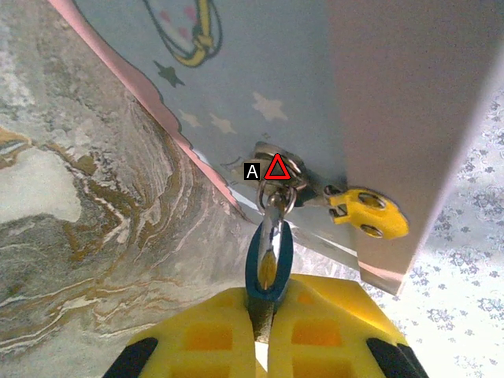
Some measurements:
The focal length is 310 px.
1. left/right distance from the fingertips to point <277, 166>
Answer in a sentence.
It's 0.4 cm to the right.
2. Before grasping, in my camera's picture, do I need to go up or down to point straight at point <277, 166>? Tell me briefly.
Up, as the camera sees it.
